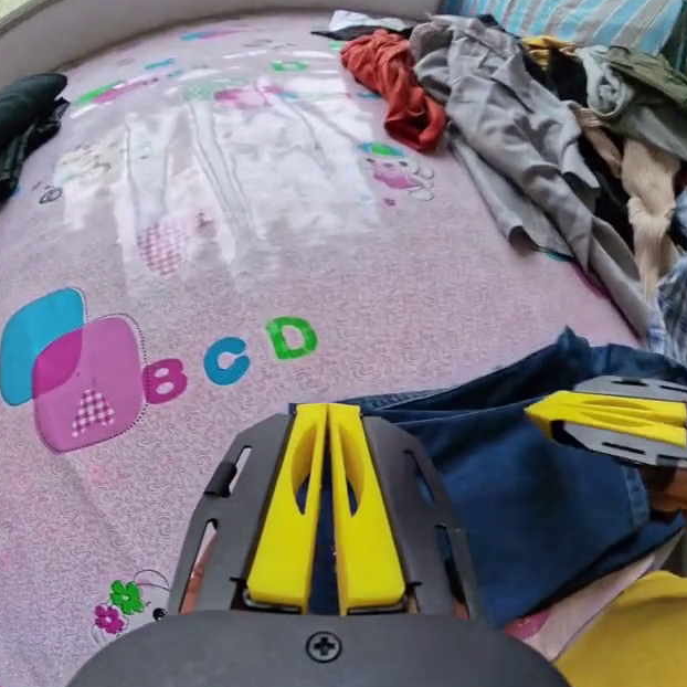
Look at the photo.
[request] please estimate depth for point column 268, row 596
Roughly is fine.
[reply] Its depth is about 5 cm.
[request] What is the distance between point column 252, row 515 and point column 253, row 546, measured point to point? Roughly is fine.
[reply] Straight line: 1 cm.
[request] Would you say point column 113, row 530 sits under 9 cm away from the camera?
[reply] No.
